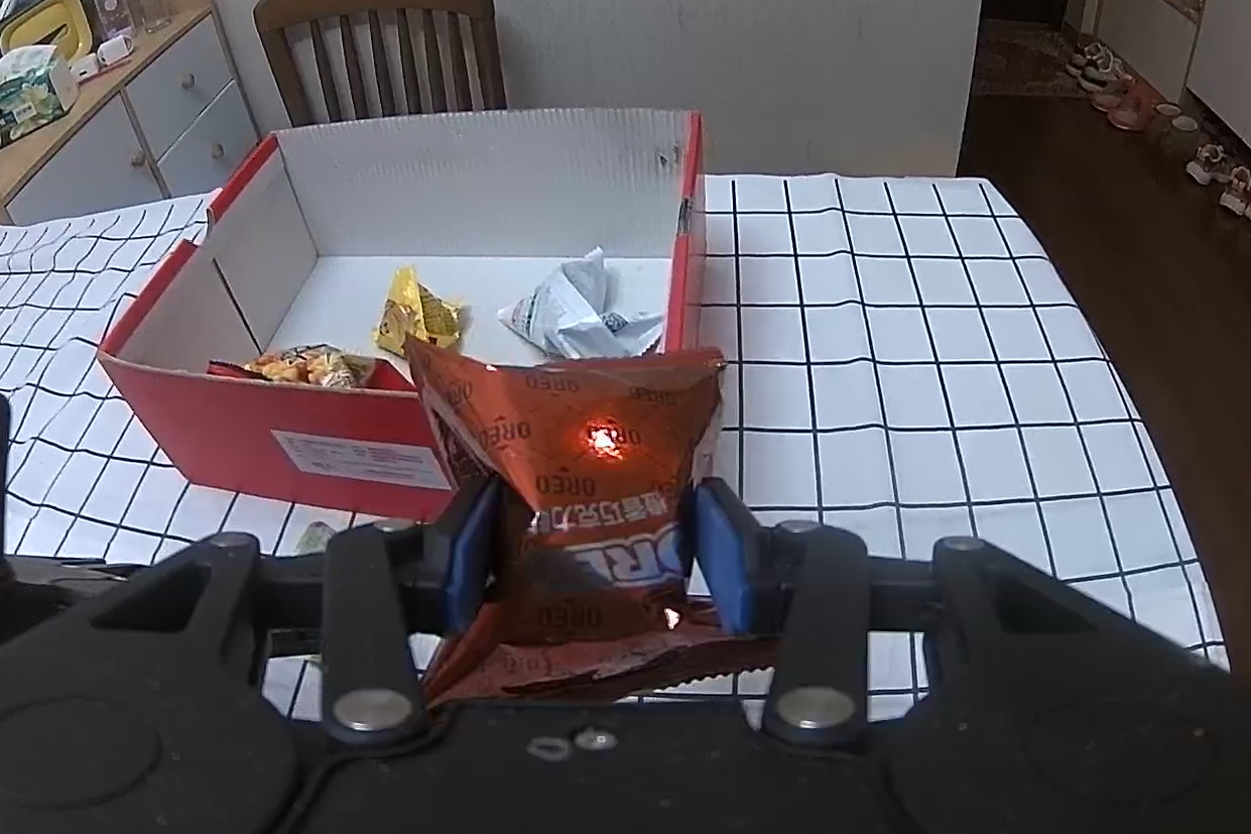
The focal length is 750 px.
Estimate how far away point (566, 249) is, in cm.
47.6
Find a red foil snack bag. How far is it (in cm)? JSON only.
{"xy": [594, 443], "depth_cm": 12.9}
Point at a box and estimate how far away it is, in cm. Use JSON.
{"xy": [482, 202], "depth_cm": 46.2}
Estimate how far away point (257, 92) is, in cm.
119.8
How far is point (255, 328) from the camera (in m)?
0.436
